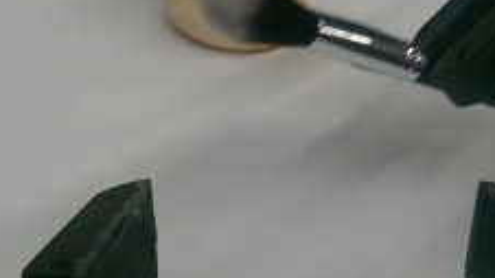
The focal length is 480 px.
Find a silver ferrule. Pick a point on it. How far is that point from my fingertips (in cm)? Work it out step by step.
Where the fingertips would meet: at (314, 209), depth ~ 11.2 cm
Silver ferrule: at (373, 51), depth ~ 16.6 cm
Ahead = object depth - fingertip depth = 16.6 - 11.2 = 5.4 cm
Right of the fingertips ~ 2.6 cm
Down from the fingertips ~ -5.2 cm
Distance = sqrt(ahead**2 + right**2 + down**2) = sqrt(5.4**2 + 2.6**2 + (-5.2)**2) = 7.9 cm
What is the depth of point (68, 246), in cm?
7.2
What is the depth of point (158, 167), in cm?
24.0
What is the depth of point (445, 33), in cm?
17.2
